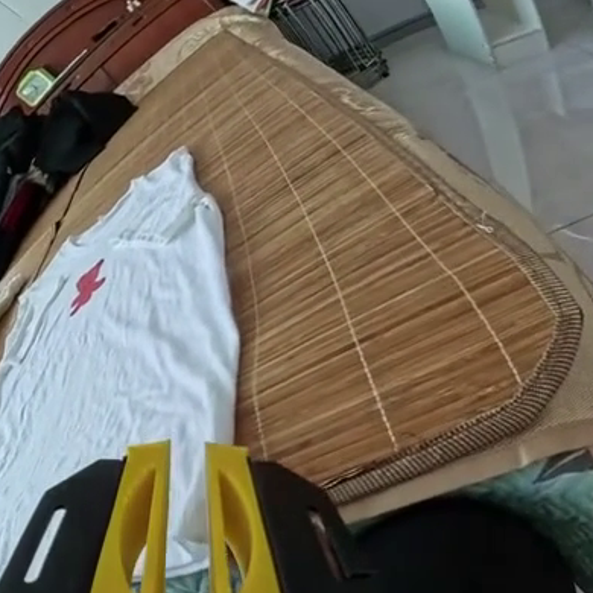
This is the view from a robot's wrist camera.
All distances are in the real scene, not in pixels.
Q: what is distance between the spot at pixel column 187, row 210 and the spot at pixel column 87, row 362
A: 22.5 centimetres
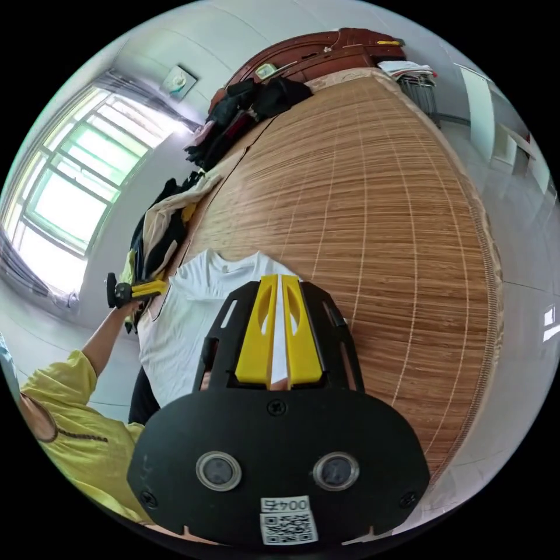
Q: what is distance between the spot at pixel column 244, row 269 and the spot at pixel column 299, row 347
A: 24.0 centimetres
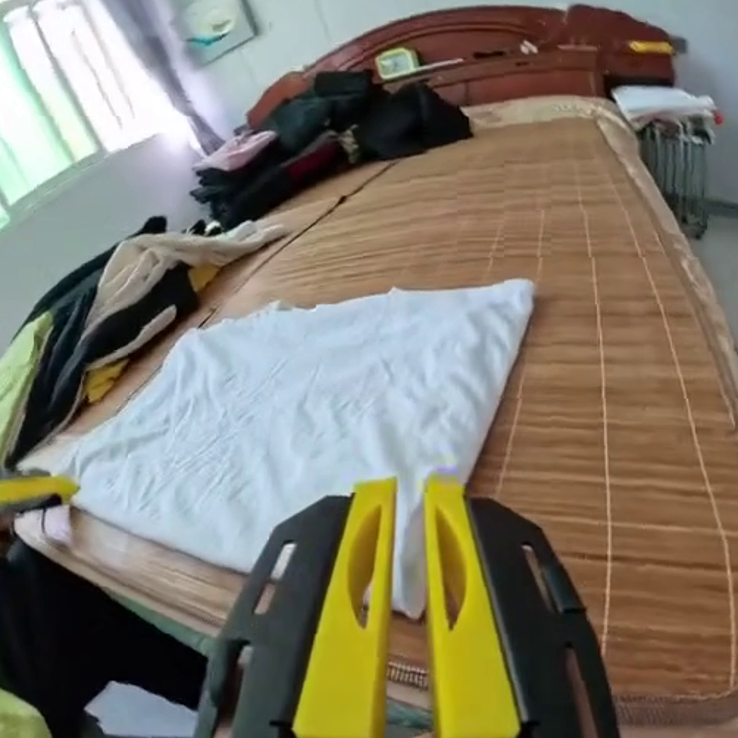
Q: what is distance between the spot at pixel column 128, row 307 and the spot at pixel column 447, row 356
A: 70.8 centimetres
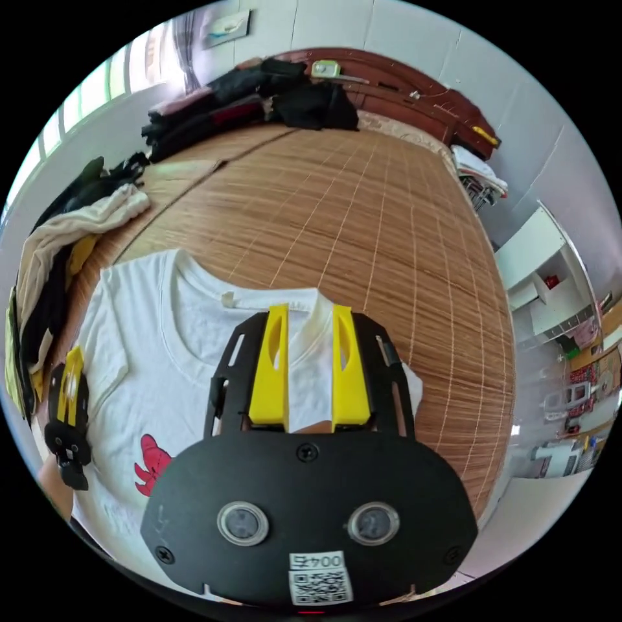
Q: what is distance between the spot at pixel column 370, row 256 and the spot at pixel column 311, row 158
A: 35.4 centimetres
